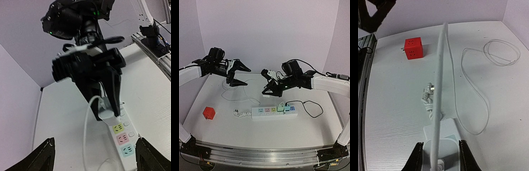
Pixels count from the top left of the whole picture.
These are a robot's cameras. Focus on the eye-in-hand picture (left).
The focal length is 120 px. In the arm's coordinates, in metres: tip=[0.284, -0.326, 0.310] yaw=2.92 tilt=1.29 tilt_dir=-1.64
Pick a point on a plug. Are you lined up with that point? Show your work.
Plug: at (108, 113)
Where the gripper would land if lowered vertically: (144, 167)
Gap right in the picture ≈ -0.013 m
Gap up in the picture ≈ 0.076 m
Picture right, in the arm's axes = (cos(yaw), sin(yaw)) = (cos(2.92), sin(2.92)) = (-0.976, 0.220)
Picture up, in the arm's axes = (-sin(yaw), cos(yaw)) = (-0.220, -0.976)
Move = gap right × picture right + gap up × picture up = -0.013 × (-0.976, 0.220) + 0.076 × (-0.220, -0.976) = (-0.004, -0.077) m
Target = tip + move = (0.284, -0.326) + (-0.004, -0.077) = (0.280, -0.403) m
Distance to move = √((-0.004)² + (-0.077)²) = 0.077 m
Lined up (within 0.02 m)? 0.077 ≥ 0.02, so no
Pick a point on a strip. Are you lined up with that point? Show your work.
Strip: at (124, 139)
Where the gripper would land if lowered vertically: (144, 167)
Gap right in the picture ≈ -0.040 m
Gap up in the picture ≈ 0.098 m
Picture right, in the arm's axes = (cos(yaw), sin(yaw)) = (cos(2.92), sin(2.92)) = (-0.976, 0.220)
Picture up, in the arm's axes = (-sin(yaw), cos(yaw)) = (-0.220, -0.976)
Move = gap right × picture right + gap up × picture up = -0.040 × (-0.976, 0.220) + 0.098 × (-0.220, -0.976) = (0.017, -0.104) m
Target = tip + move = (0.284, -0.326) + (0.017, -0.104) = (0.301, -0.430) m
Distance to move = √(0.017² + (-0.104)²) = 0.105 m
Lined up (within 0.02 m)? 0.105 ≥ 0.02, so no
